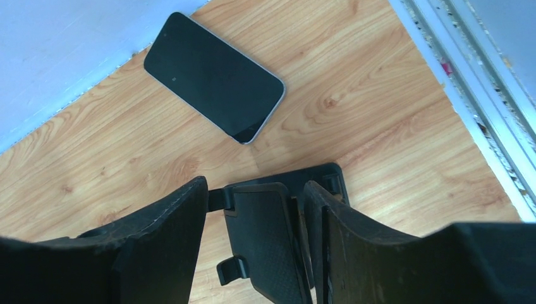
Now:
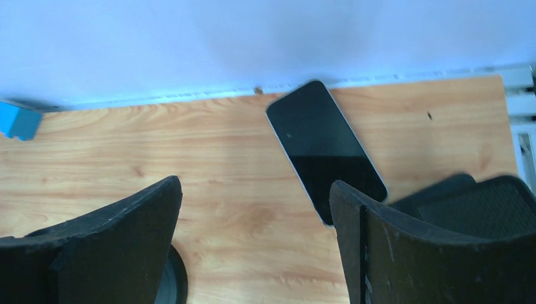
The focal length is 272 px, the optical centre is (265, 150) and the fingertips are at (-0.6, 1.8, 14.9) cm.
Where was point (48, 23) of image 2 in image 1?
out of view
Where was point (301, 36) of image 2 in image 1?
out of view
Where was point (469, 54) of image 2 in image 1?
out of view
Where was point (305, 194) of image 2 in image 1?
[213, 125]
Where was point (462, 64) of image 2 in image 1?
out of view
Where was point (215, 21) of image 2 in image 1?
out of view
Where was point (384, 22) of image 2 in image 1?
out of view
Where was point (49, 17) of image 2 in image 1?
out of view
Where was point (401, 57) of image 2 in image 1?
out of view
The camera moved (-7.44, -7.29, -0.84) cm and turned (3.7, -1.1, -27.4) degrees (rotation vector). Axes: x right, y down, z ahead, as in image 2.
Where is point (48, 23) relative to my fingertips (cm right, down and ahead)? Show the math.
Same point in image 1: out of view, so can't triangulate
Depth by eye ~ 21.8 cm
Right of the camera ~ -17.6 cm
Down from the camera ~ -10.3 cm
From the fingertips = (right, down, depth) - fingertips = (-17.6, -10.3, 21.8) - (-0.6, 1.8, 14.9) = (-17.0, -12.1, 6.9) cm
Would closing now pinch that exact spot? no
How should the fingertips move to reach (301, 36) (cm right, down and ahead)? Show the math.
Same point in image 1: out of view, so can't triangulate
Depth by eye ~ 23.0 cm
Right of the camera = (x - centre x) * depth / focal length = (301 - 265) * 23.0 / 272 = 3.0 cm
Down from the camera = (y - centre y) * depth / focal length = (36 - 150) * 23.0 / 272 = -9.6 cm
From the fingertips = (right, down, depth) - fingertips = (3.0, -9.6, 23.0) - (-0.6, 1.8, 14.9) = (3.6, -11.4, 8.1) cm
Would closing now pinch that exact spot? no
